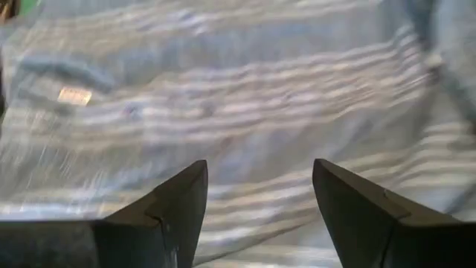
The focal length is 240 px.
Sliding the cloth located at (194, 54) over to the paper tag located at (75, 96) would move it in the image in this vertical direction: down.
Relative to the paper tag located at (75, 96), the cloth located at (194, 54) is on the right in the image.
